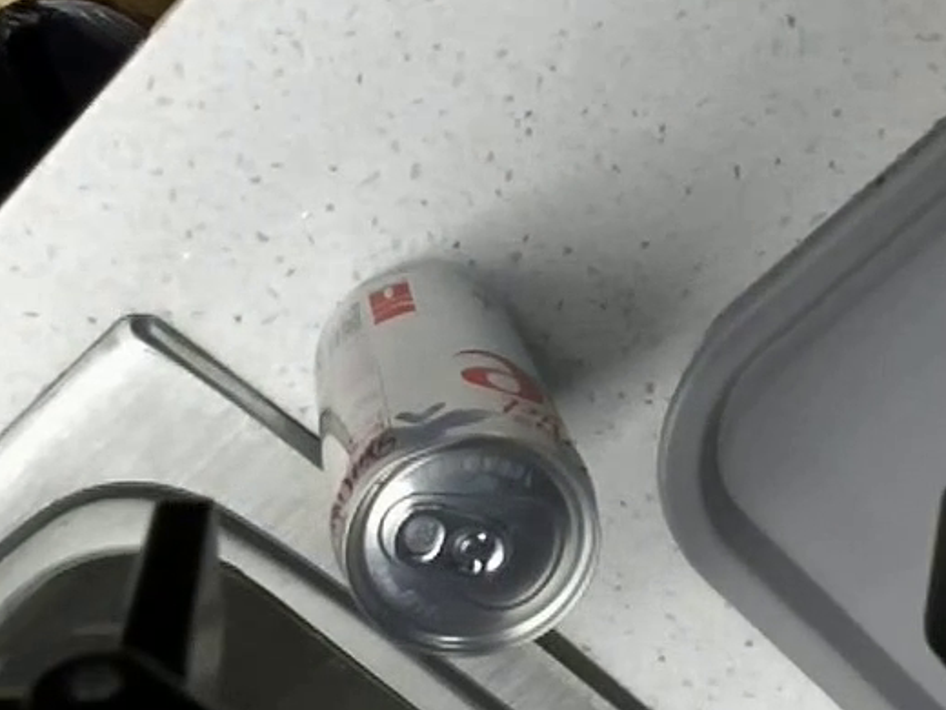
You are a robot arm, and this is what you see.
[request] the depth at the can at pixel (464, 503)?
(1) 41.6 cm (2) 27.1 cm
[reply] (2)
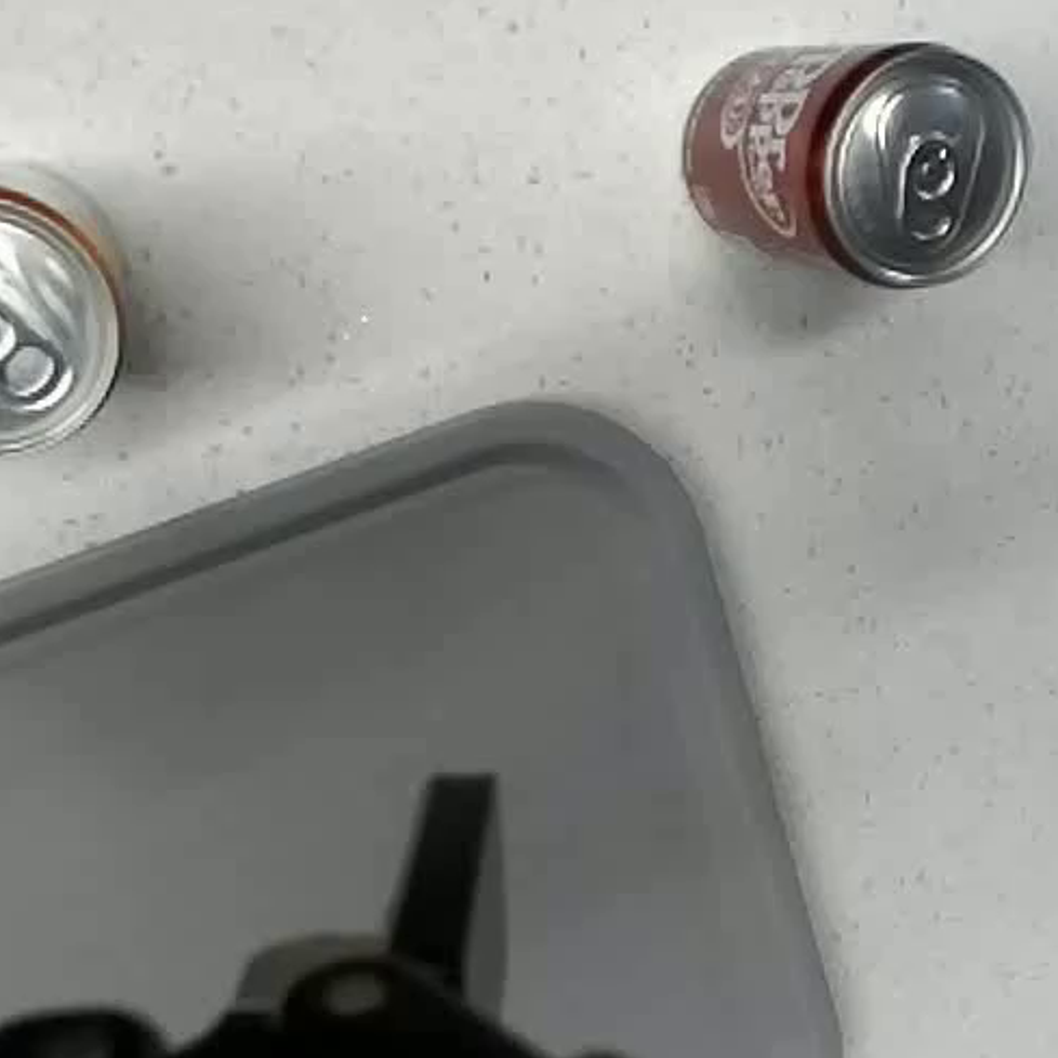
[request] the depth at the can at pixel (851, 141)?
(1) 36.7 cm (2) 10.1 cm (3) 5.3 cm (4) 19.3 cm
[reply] (1)
